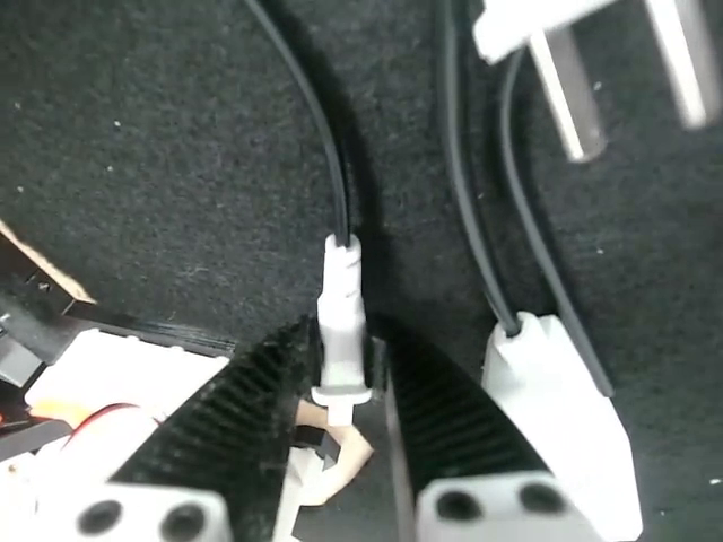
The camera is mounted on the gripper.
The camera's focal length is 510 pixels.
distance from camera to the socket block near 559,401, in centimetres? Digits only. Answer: 10.9
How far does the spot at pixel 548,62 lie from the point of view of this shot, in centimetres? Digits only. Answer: 7.9
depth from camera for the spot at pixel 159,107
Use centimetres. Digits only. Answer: 10.3
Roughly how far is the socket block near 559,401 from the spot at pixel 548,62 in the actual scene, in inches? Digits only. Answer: 2.7
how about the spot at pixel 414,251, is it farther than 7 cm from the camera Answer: yep
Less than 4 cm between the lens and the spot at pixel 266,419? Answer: nope
